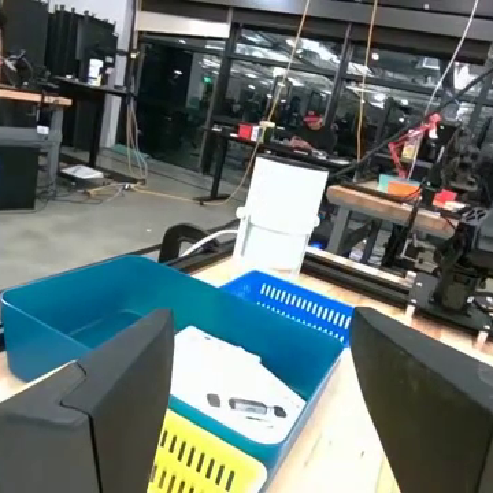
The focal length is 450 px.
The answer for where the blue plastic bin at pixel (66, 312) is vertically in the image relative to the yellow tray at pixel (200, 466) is up.
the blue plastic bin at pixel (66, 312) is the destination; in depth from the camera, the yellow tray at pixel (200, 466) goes farther
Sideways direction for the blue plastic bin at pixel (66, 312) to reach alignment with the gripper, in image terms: right.
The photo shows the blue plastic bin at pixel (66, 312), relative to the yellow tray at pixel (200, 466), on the left.
